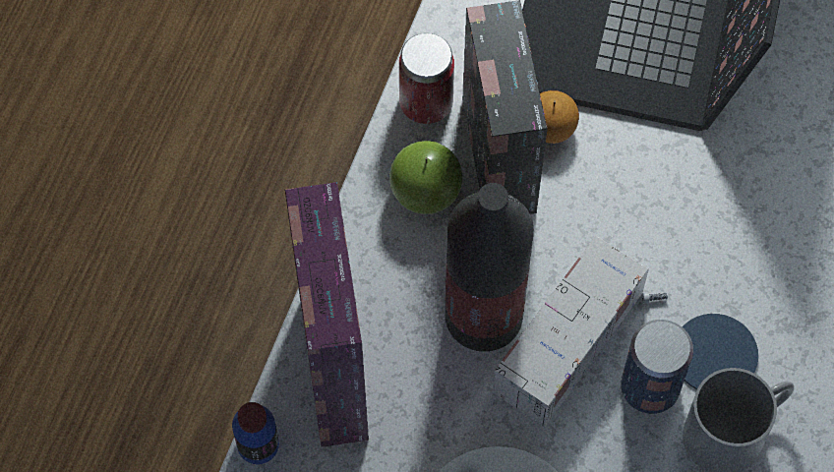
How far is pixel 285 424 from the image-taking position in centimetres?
223.8

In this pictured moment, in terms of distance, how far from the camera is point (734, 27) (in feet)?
7.730

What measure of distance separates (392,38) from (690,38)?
3.029ft

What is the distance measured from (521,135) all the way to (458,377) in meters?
0.291

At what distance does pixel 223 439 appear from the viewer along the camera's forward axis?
2.991 metres

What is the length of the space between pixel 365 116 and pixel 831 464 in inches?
47.48

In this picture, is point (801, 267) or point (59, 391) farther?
point (59, 391)

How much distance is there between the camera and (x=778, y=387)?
2.163m

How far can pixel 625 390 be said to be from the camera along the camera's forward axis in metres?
2.230

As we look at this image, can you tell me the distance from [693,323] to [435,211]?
316 millimetres

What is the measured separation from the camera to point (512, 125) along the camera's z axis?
84.65 inches

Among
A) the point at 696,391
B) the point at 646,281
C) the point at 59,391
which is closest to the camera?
the point at 696,391

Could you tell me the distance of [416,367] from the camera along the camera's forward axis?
2265 millimetres

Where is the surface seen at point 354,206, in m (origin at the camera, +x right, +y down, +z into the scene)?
(-0.072, -0.033, 2.346)

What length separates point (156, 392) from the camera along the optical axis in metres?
3.020

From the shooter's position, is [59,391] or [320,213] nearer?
[320,213]

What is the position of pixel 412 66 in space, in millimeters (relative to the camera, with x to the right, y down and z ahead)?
(-5, -191, 2292)
